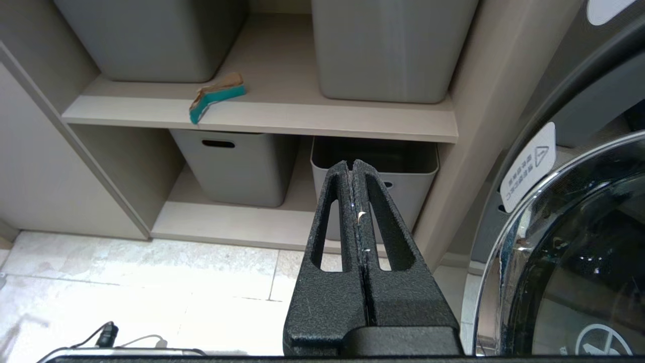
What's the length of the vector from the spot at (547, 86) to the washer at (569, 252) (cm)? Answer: about 15.7 cm
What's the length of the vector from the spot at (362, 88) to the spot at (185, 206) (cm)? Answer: about 65.2 cm
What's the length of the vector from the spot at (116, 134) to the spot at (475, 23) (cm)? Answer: about 76.1 cm
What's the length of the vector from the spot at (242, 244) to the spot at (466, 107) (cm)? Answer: about 66.6 cm
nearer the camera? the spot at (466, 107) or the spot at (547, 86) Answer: the spot at (547, 86)
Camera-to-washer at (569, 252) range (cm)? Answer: about 27.9 cm
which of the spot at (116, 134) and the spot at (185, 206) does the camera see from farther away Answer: the spot at (185, 206)
